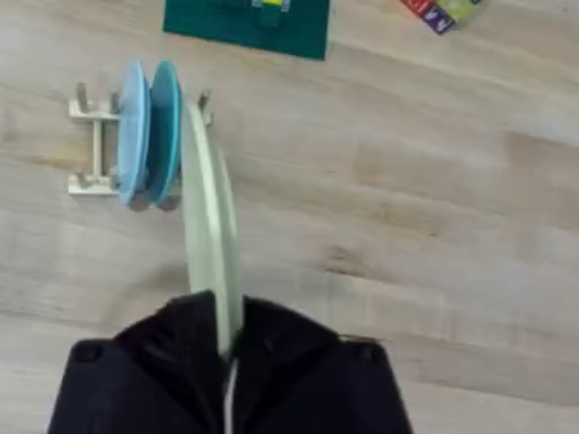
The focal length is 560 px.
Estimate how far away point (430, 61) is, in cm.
57.5
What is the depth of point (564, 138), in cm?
59.8
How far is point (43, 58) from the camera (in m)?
0.506
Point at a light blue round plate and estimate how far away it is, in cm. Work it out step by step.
Location: (135, 97)
Endpoints: (128, 202), (138, 62)
Size in pixels = √((138 − 128)² + (202 − 62)²) = 140 px
Real size ≈ 10.5 cm
Distance from the camera = focal length × real size / size in pixels = 560 × 10.5 / 140 = 42.0 cm
